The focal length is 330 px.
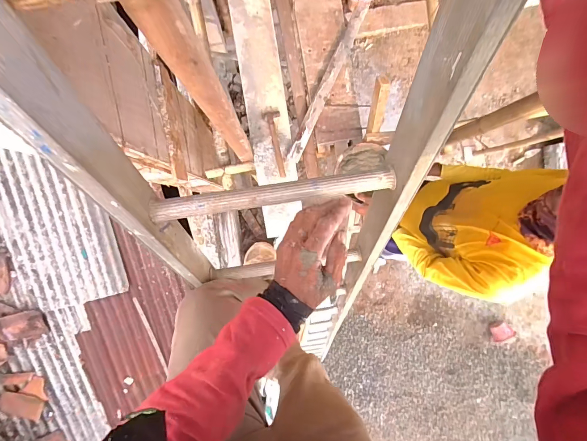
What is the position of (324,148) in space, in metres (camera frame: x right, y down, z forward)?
(0.147, -0.336, 1.549)

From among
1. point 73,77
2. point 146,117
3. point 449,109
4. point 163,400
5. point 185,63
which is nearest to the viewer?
point 449,109

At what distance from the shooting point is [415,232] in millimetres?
1408

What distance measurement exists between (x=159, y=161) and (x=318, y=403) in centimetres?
83.3

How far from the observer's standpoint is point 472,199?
114.1 centimetres

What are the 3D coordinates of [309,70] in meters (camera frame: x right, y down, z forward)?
(0.072, -0.678, 1.501)

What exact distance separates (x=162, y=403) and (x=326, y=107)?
4.555ft

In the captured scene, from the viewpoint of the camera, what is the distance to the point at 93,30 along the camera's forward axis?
2.469 ft

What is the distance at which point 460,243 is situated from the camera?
1056mm

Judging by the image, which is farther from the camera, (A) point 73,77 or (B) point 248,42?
(B) point 248,42

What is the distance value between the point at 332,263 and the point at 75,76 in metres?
0.65

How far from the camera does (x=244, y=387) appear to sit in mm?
370

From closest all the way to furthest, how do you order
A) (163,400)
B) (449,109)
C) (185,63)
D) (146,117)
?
(449,109) → (163,400) → (185,63) → (146,117)

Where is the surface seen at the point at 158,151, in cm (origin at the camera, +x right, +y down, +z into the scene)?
(-43.1, -21.7, 106.3)

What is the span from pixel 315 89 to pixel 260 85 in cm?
25.0

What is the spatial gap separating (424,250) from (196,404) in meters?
1.00

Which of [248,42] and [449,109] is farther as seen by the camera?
[248,42]

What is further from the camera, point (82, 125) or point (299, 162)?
point (299, 162)

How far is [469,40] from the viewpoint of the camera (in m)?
0.26

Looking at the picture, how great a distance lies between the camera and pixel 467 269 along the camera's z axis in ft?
3.14

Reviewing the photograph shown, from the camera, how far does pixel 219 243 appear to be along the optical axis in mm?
2876

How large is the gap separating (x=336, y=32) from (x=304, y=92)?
323mm

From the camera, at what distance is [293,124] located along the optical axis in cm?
156.0
